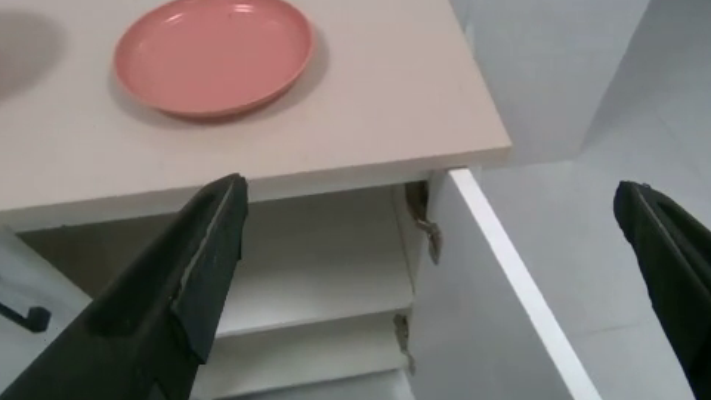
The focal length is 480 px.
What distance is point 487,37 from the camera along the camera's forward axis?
1.05 meters

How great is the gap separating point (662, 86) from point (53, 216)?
1.71m

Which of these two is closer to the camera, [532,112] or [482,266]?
[482,266]

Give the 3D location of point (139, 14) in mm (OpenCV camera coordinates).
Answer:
(-218, -190, 511)

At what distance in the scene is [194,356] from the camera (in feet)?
0.30

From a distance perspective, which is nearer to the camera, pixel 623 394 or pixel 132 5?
pixel 132 5

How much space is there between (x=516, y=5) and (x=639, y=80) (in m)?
0.80

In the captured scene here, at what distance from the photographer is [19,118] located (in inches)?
16.84

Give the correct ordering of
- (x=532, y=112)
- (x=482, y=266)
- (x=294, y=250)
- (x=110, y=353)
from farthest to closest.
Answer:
(x=532, y=112) > (x=294, y=250) > (x=482, y=266) > (x=110, y=353)

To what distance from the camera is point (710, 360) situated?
0.08 meters

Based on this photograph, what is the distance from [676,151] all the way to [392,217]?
42.64 inches

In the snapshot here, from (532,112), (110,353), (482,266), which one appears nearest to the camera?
(110,353)

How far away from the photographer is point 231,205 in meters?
0.11

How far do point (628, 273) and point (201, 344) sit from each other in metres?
1.26

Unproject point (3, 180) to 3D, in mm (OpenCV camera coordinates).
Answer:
(-267, -15, 391)

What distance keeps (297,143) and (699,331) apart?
1.156 ft

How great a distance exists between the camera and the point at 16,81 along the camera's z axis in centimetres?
45.4

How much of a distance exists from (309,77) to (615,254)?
1018 mm

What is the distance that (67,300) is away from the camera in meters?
0.54

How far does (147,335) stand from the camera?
76 millimetres

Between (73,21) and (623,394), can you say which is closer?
(73,21)

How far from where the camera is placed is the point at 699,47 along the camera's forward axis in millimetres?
1589

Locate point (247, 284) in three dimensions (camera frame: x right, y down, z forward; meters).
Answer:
(-0.162, 0.129, 0.754)
